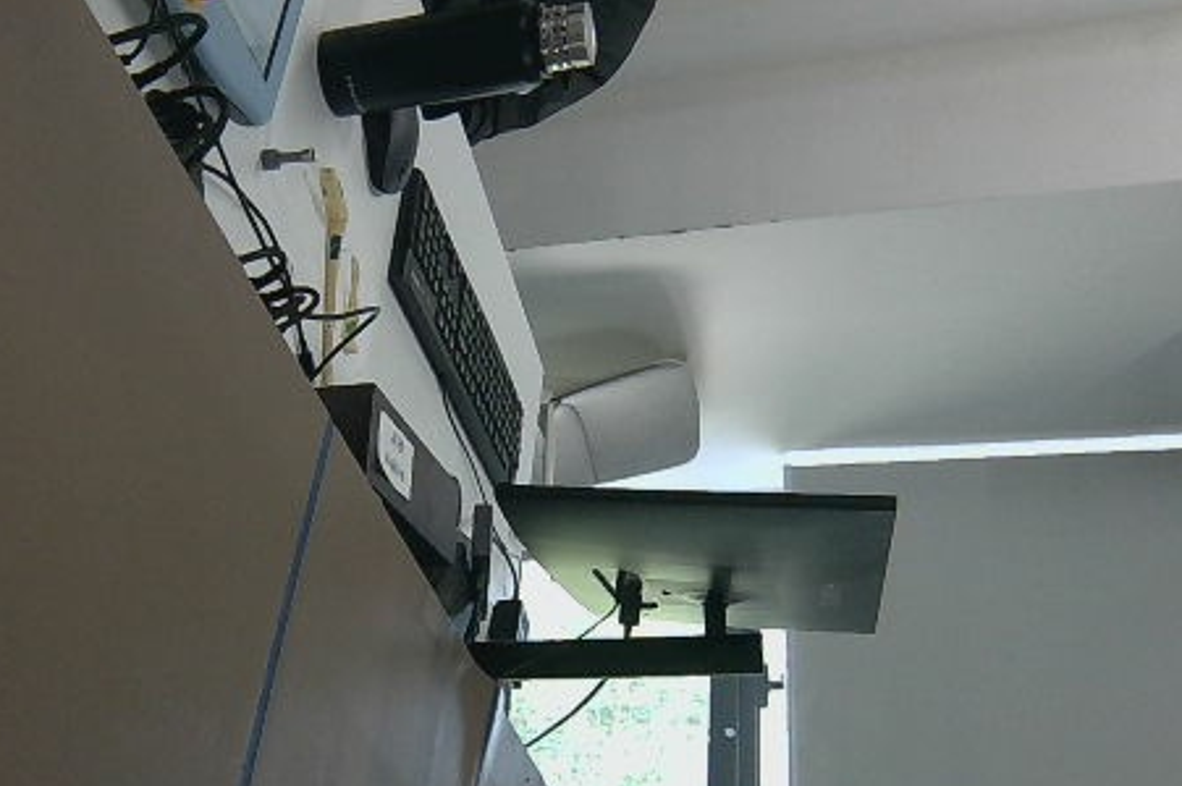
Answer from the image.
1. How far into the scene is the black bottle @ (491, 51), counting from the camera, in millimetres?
982
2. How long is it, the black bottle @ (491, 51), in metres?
0.230
